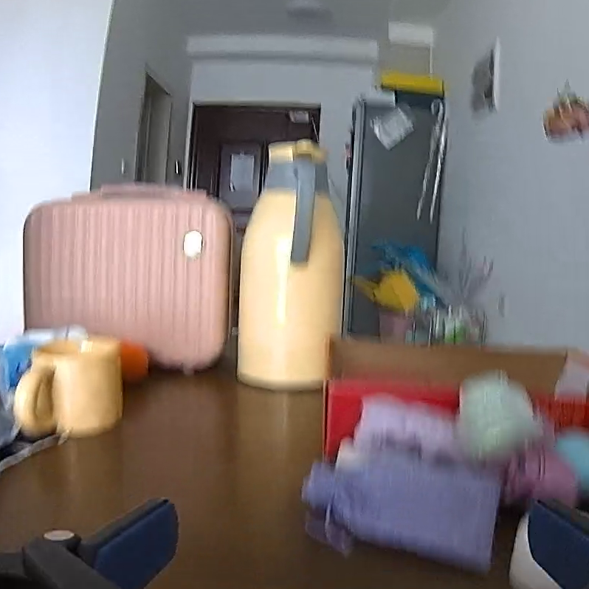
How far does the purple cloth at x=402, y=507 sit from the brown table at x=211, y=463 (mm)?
I get 187 millimetres.
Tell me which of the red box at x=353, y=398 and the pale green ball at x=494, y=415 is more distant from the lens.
That would be the red box.
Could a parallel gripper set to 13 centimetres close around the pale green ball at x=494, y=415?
Yes.
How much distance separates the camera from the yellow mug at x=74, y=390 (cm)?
48.0 centimetres, roughly.
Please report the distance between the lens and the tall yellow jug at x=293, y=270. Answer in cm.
It's about 66.9 centimetres away.
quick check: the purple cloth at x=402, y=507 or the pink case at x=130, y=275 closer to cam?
The purple cloth is in front.
